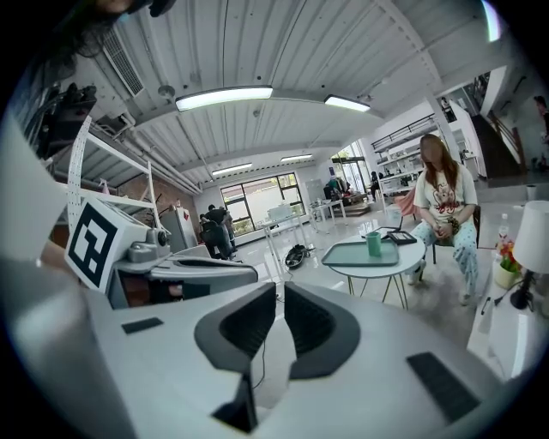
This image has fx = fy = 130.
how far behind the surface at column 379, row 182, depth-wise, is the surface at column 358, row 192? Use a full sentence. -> The surface at column 358, row 192 is farther from the camera than the surface at column 379, row 182 by 7.0 feet.
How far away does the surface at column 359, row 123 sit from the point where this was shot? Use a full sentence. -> The z-distance from the camera to the surface at column 359, row 123 is 9.7 feet.
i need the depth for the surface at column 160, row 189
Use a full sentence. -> In this image, the depth of the surface at column 160, row 189 is roughly 7.5 feet.
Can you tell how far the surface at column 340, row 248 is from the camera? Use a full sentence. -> The estimated depth of the surface at column 340, row 248 from the camera is 2.3 feet.
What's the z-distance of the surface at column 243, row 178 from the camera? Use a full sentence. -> The surface at column 243, row 178 appears at a camera distance of 14.9 feet.
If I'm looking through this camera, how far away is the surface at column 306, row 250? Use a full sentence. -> In camera coordinates, the surface at column 306, row 250 has a depth of 7.6 feet.
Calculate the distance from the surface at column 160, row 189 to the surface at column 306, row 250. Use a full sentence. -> The surface at column 160, row 189 and the surface at column 306, row 250 sit about 11.1 feet from each other.
